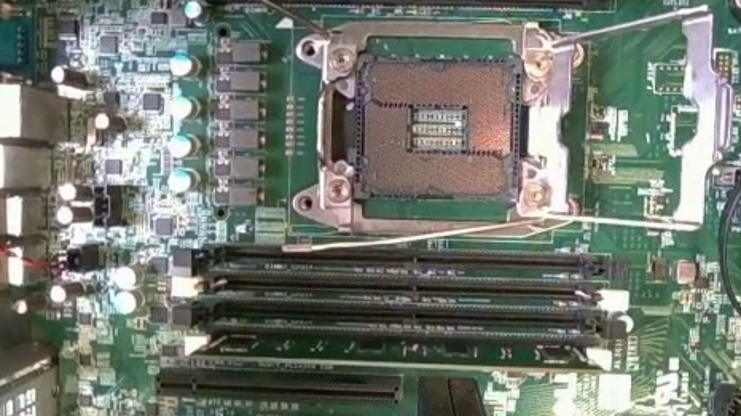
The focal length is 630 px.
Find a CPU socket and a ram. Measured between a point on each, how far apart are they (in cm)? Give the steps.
CPU socket: at (434, 133), depth ≈ 22.5 cm
Ram: at (402, 341), depth ≈ 22.8 cm
Offset in the image plane ≈ 7.6 cm
Depth offset = 22.8 - 22.5 = 0.3 cm
Total distance = sqrt(offset in the image plane^2 + depth offset^2) = sqrt(7.6^2 + 0.3^2) = 7.6 cm
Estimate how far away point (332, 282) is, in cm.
22.7
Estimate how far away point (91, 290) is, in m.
0.235
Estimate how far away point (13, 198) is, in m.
0.219
